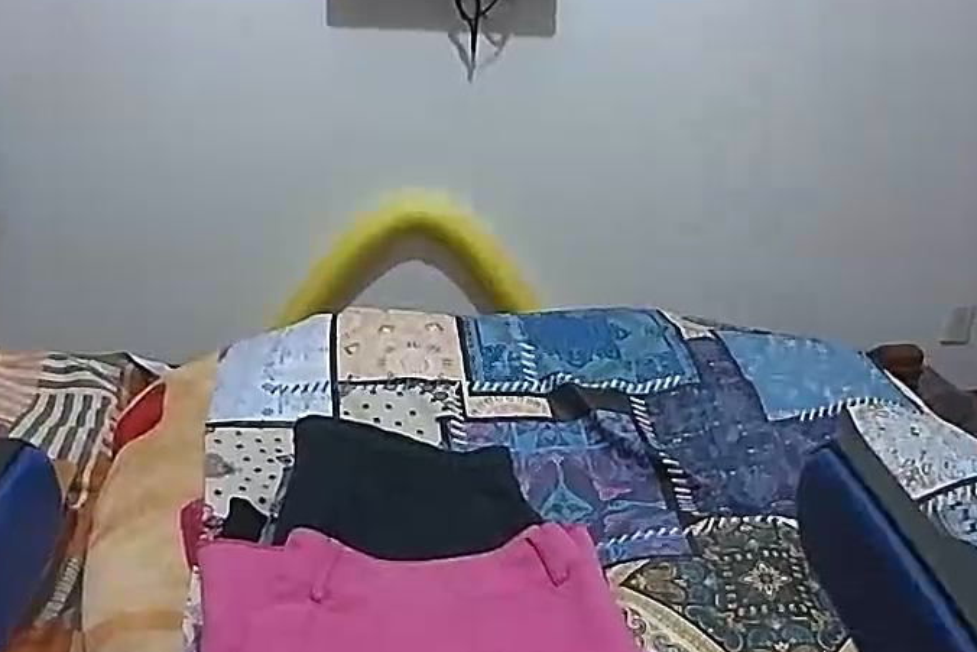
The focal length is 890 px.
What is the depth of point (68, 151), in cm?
163.9
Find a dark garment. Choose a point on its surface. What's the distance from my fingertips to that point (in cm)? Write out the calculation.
Where the fingertips would meet: at (427, 427), depth ≈ 13.1 cm
Dark garment: at (380, 492), depth ≈ 63.2 cm
Ahead = object depth - fingertip depth = 63.2 - 13.1 = 50.1 cm
Right of the fingertips ≈ -3.5 cm
Down from the fingertips ≈ 18.5 cm
Distance = √(ahead² + right² + down²) = √(50.1² + (-3.5)² + 18.5²) = 53.5 cm
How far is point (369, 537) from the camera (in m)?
0.596
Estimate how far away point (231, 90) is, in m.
1.628
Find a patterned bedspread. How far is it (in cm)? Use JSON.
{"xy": [645, 427], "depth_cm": 84.9}
